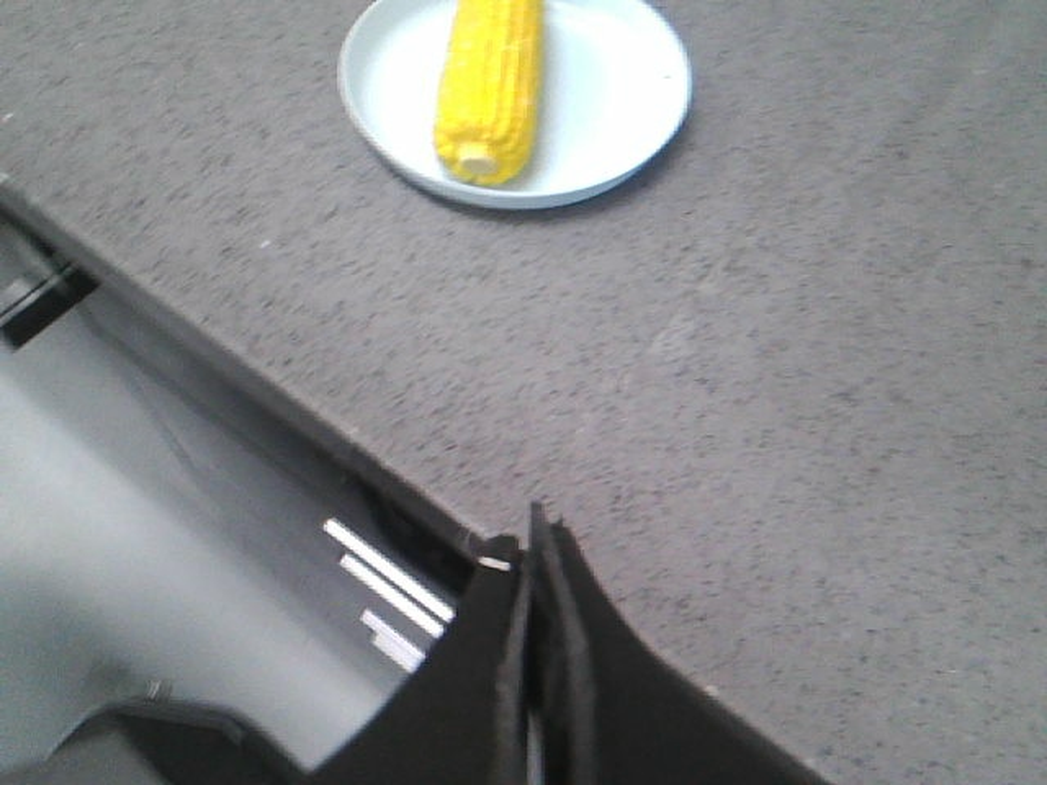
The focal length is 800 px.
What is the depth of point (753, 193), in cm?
41.6
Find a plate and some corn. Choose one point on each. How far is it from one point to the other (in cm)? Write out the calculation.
Plate: pixel (615, 77), depth: about 45.1 cm
Corn: pixel (493, 69), depth: about 38.1 cm
Difference in the image plane: about 7.0 cm
Depth difference = 45.1 - 38.1 = 7.0 cm
Total distance = sqrt(difference in the image plane^2 + depth difference^2) = sqrt(7.0^2 + 7.0^2) = 9.9 cm
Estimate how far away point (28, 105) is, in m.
0.418
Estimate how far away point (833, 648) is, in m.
0.299
